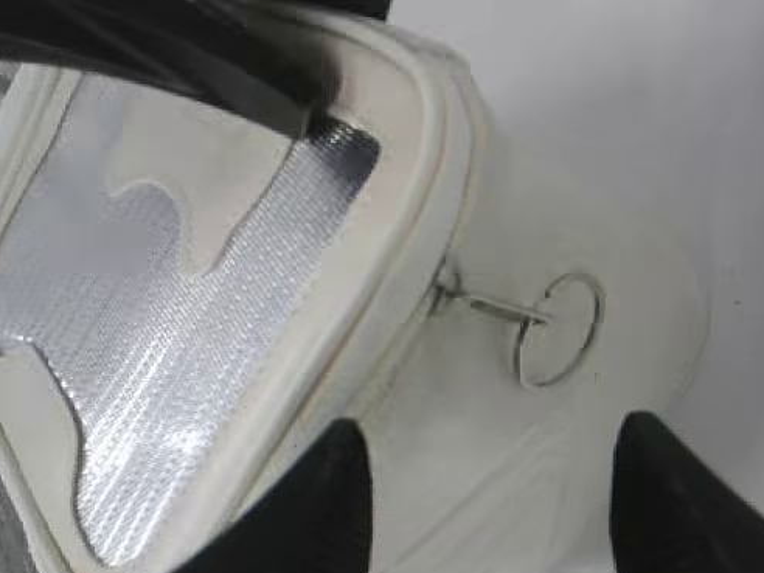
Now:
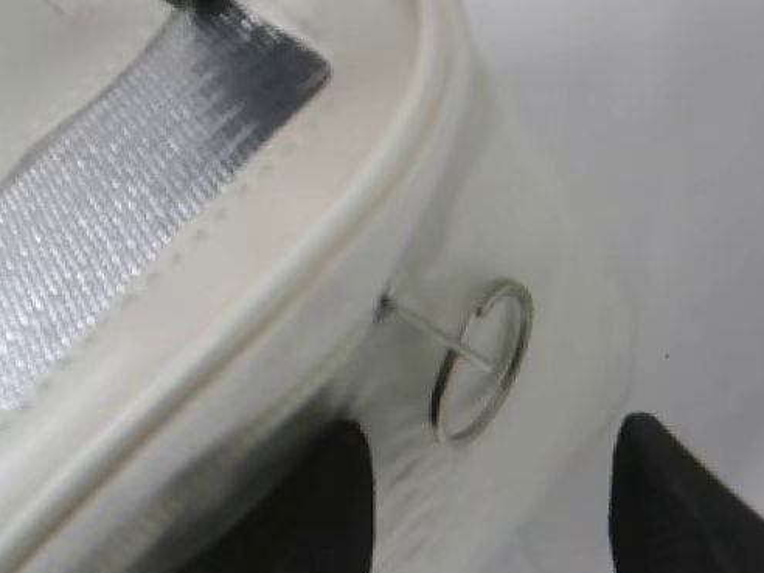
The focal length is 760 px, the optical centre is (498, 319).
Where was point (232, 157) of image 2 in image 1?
[337, 214]
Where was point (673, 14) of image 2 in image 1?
[691, 20]
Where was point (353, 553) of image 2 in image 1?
on the gripper
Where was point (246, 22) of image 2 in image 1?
[339, 129]
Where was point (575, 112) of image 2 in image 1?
[622, 119]
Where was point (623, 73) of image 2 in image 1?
[657, 79]
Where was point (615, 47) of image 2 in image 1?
[648, 58]
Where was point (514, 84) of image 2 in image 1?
[572, 107]
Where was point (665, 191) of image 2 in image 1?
[704, 170]
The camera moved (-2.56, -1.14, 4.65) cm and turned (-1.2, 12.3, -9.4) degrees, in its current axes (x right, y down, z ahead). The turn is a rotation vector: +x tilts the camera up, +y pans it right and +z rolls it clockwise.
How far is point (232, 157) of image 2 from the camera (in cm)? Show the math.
Match in image 1: (337, 214)
Lens distortion: small
Corrected for the turn = (337, 214) rotated by (1.2, -12.3, 9.4) degrees = (178, 149)
Parallax in x = 178 − 232 = -54 px
Pixels from centre = 178 − 498 = -320 px
Depth = (focal length × move right − pixels from centre × move ahead) / parallax = (760 × (-2.56) − (-320) × 4.65) / (-54) = (-1945.6 − (-1488)) / (-54) = -457.6 / (-54) = 8.5 cm
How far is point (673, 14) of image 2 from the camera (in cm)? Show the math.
Match in image 1: (691, 20)
Lens distortion: small
Corrected for the turn = (691, 20) rotated by (1.2, -12.3, 9.4) degrees = (571, 34)
Parallax in x = 571 − 673 = -102 px
Pixels from centre = 571 − 498 = 73 px
Depth = (focal length × move right − pixels from centre × move ahead) / parallax = (760 × (-2.56) − 73 × 4.65) / (-102) = (-1945.6 − 339.45) / (-102) = -2285.05 / (-102) = 22.4 cm
